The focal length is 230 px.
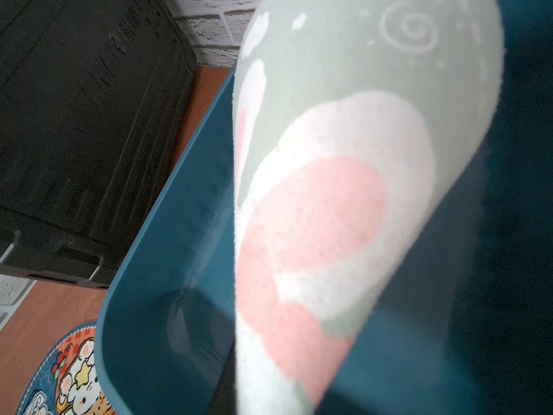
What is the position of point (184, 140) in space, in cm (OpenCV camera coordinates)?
(-13.7, -9.2, 33.2)

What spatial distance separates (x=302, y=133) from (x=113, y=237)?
0.239 meters

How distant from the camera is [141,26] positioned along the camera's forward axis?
0.287 meters

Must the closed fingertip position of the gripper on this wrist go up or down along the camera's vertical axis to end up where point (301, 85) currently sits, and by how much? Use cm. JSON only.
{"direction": "up", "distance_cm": 8.1}

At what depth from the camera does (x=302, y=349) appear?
76mm

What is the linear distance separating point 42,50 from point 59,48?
0.016 meters

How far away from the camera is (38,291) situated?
314 mm

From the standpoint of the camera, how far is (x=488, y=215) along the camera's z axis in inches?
6.93

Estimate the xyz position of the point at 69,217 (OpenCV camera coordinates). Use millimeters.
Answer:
(-181, 8, 190)

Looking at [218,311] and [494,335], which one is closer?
[494,335]

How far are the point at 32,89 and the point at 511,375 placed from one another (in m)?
0.374

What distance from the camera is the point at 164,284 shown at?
0.218 m

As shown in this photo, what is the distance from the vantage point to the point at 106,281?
0.727ft

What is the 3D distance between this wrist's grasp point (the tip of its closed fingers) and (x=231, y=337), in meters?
0.121

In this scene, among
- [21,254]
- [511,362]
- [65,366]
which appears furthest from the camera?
[65,366]

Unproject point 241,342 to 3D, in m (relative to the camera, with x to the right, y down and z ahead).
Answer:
(-0.012, 0.043, 0.079)

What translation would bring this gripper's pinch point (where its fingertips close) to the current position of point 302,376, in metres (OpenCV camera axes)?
(0.015, 0.002, -0.018)

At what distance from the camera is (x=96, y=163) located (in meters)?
0.216

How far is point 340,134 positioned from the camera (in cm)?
6.3

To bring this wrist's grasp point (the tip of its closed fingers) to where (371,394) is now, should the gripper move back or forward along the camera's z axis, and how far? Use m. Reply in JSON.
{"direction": "forward", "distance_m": 0.061}

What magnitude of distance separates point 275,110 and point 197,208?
192 millimetres

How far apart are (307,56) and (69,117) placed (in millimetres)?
240

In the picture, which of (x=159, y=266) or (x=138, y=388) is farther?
(x=159, y=266)

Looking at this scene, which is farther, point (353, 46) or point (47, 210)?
point (47, 210)

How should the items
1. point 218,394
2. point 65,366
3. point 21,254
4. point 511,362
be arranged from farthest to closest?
point 65,366 → point 21,254 → point 511,362 → point 218,394

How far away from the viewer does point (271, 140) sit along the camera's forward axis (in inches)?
2.62
